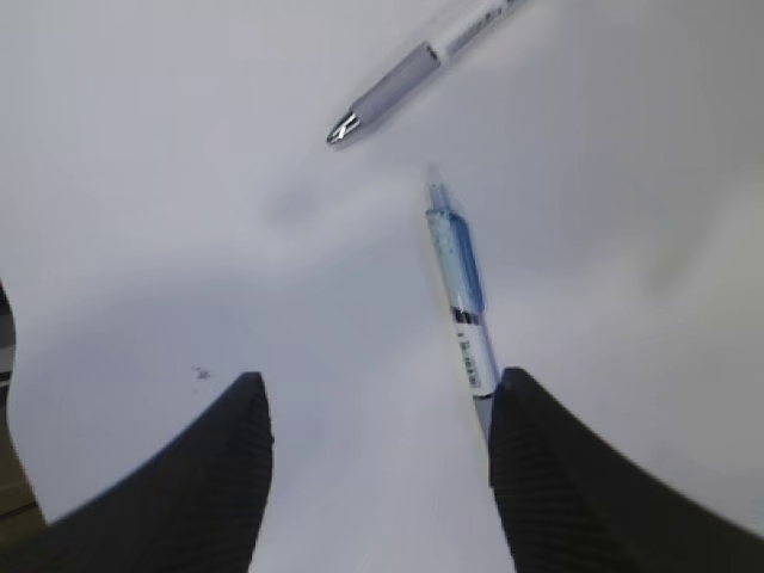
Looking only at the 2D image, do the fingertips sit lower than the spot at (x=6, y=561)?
No.
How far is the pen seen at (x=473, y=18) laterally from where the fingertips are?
About 4.1 centimeters right.
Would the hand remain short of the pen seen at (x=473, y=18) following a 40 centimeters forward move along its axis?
no
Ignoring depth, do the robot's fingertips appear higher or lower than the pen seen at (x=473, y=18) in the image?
In the image, the robot's fingertips appear lower than the pen seen at (x=473, y=18).
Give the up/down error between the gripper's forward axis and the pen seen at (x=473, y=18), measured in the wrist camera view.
Jog 6.5 centimeters up.
